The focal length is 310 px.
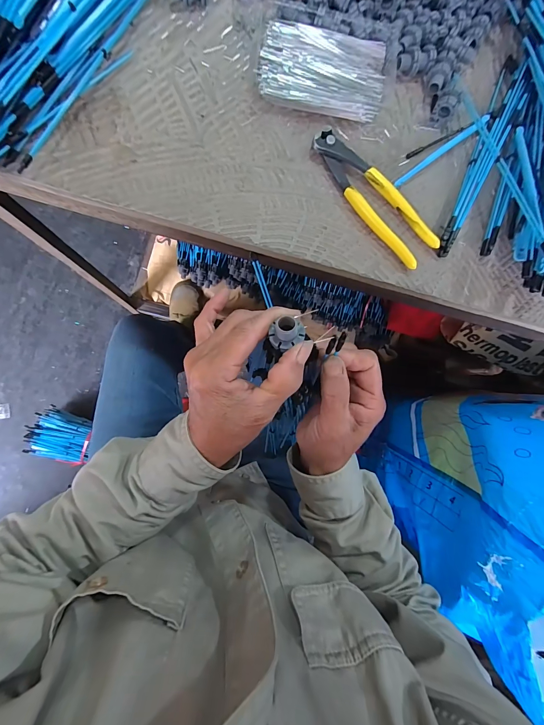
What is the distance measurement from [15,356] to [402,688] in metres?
1.193

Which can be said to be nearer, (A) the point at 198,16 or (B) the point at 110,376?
(A) the point at 198,16

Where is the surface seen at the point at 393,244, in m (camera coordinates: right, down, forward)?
(0.126, -0.123, 0.322)

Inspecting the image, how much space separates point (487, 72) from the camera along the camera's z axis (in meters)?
0.360

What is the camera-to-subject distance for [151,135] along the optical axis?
30.9 cm

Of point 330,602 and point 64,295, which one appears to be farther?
point 64,295

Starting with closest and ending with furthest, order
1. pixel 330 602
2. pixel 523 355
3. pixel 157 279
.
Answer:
pixel 330 602 < pixel 523 355 < pixel 157 279

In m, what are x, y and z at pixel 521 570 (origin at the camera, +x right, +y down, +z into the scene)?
(0.250, 0.209, 0.312)

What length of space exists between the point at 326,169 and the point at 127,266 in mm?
890

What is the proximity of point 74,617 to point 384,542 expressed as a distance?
0.245 metres

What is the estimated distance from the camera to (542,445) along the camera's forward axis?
1.358ft

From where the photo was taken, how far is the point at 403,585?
30.1cm

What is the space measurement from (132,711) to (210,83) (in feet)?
1.582

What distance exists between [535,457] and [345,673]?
0.368 m

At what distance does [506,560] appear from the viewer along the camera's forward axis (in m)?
0.331

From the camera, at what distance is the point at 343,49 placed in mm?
326

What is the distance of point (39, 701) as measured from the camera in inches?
5.33

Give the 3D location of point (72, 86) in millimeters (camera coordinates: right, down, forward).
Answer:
(-192, -266, 299)

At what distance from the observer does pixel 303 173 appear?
1.065ft

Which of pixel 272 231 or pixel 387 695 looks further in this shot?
pixel 272 231

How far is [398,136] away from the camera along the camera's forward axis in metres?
0.341

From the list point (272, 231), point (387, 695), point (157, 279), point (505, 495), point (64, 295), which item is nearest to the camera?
point (387, 695)

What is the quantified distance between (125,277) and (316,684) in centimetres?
108.5
